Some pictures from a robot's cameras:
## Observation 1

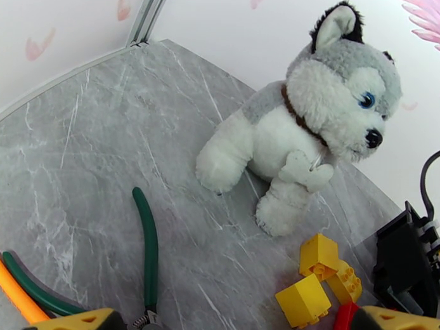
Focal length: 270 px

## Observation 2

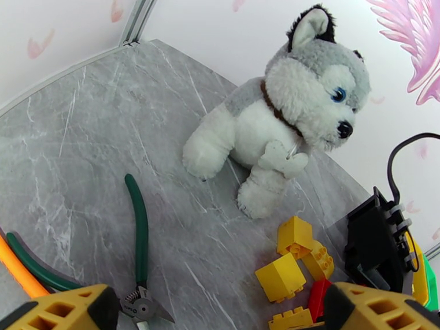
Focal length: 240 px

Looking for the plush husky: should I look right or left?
Right
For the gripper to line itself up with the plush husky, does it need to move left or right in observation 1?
Right
